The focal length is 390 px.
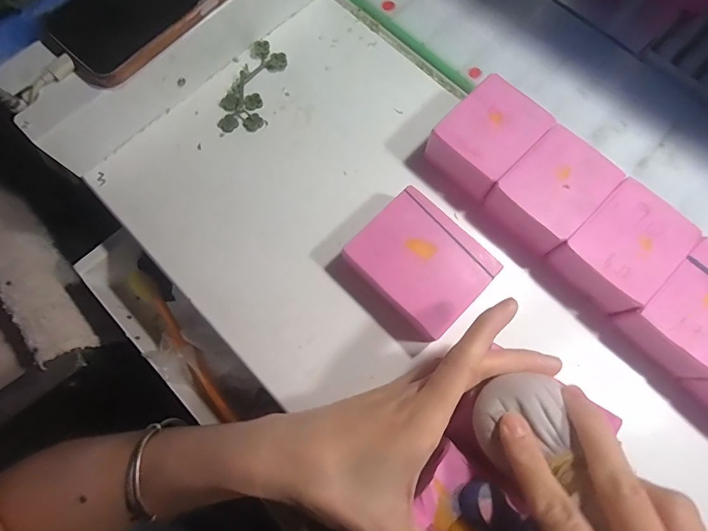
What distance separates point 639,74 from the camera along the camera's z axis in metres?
0.313

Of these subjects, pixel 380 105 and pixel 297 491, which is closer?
pixel 297 491

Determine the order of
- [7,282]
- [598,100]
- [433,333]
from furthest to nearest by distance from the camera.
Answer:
[7,282] > [598,100] > [433,333]

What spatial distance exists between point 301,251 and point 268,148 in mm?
86

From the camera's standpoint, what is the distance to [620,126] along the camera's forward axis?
0.297 meters

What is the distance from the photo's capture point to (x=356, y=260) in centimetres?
24.9

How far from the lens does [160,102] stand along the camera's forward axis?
29.7 centimetres

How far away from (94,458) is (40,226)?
268 millimetres

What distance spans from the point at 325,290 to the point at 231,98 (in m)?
0.171

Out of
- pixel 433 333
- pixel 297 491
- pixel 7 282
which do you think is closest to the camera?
pixel 297 491

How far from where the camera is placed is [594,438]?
0.577 feet

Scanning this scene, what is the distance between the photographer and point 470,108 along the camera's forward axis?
0.269 metres

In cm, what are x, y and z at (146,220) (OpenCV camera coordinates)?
(-15.4, -3.4, 29.3)

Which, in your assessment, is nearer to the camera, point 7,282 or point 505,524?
point 505,524

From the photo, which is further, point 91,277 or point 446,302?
point 91,277

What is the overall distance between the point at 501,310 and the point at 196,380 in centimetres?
24.9

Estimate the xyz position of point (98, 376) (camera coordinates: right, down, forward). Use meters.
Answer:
(-0.223, 0.097, 0.344)

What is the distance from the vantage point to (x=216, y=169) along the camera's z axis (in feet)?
0.979

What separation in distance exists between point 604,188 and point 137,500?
331mm

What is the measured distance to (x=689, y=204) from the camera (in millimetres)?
278

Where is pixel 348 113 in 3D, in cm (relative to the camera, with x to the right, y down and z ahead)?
(-0.4, -12.0, 31.2)

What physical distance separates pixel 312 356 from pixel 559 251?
17.5 centimetres

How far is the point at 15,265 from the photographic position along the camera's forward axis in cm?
34.4
